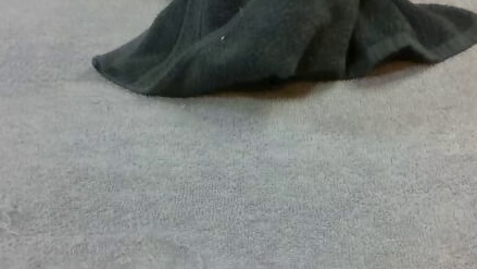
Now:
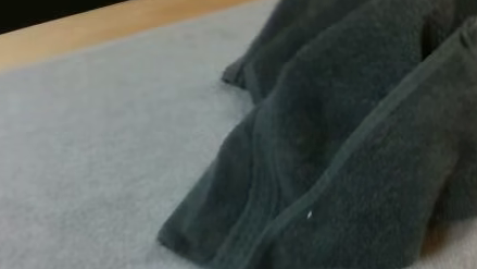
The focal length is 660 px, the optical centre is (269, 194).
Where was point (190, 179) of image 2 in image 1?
[125, 40]
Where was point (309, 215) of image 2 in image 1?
[222, 38]
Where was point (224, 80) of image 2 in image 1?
out of view
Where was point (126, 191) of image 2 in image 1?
[69, 41]
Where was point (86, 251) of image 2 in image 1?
[25, 70]
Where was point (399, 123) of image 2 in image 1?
out of view
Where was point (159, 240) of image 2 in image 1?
[91, 68]
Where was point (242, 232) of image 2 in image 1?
[163, 65]
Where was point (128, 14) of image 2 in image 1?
out of view
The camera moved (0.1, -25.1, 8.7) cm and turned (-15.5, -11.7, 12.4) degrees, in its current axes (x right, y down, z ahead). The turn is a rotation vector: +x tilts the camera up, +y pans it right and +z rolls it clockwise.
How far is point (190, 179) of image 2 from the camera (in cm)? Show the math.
In image 1: (125, 40)
Lens distortion: small
With the camera's turn undone = (125, 40) rotated by (15.5, 11.7, -12.4) degrees = (203, -133)
Disparity in y = -133 − 179 = -312 px
Pixels from centre = -133 − 194 = -327 px
Depth = (focal length × move down − pixels from centre × move ahead) ÷ disparity = (660 × (-25.1) − (-327) × 8.7) ÷ (-312) = (-16566 − (-2844.9)) ÷ (-312) = -13721.1 ÷ (-312) = 44.0 cm
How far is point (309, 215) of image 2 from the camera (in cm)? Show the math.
In image 1: (222, 38)
Lens distortion: small
With the camera's turn undone = (222, 38) rotated by (15.5, 11.7, -12.4) degrees = (302, -168)
Disparity in y = -168 − 215 = -383 px
Pixels from centre = -168 − 194 = -362 px
Depth = (focal length × move down − pixels from centre × move ahead) ÷ disparity = (660 × (-25.1) − (-362) × 8.7) ÷ (-383) = (-16566 − (-3149.4)) ÷ (-383) = -13416.6 ÷ (-383) = 35.0 cm
